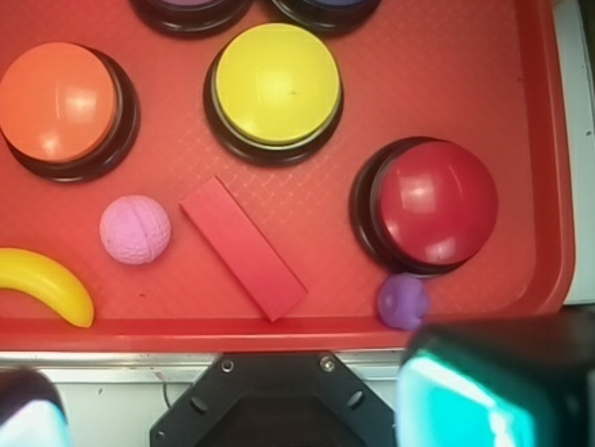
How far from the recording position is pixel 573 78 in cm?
33.3

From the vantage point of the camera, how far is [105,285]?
0.268 metres

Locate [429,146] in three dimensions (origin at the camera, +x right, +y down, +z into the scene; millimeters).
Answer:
(76, -45, 270)

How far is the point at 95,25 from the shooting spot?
278 millimetres

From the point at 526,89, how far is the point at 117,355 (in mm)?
323

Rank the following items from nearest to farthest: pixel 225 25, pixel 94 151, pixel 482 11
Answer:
1. pixel 94 151
2. pixel 225 25
3. pixel 482 11

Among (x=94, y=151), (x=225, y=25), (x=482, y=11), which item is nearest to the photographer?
(x=94, y=151)

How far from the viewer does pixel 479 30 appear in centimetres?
31.9

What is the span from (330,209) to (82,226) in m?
0.158

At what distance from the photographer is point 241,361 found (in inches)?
10.29

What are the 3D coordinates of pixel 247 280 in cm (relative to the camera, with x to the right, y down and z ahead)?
(-3.0, 3.4, 27.1)

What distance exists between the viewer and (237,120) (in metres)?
0.255

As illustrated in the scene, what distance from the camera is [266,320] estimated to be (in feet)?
0.914

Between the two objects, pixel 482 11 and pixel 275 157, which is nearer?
pixel 275 157

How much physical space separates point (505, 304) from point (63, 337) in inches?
11.06

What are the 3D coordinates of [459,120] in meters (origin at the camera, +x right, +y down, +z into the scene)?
(0.108, -0.068, 0.310)

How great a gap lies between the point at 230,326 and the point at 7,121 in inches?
7.02

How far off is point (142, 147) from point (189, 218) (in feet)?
0.187

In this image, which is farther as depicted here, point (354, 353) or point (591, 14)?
point (591, 14)

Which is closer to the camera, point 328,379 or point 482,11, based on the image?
point 328,379

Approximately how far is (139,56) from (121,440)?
246 millimetres

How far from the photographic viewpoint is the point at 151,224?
25.4 cm

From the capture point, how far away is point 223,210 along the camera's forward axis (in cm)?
27.1
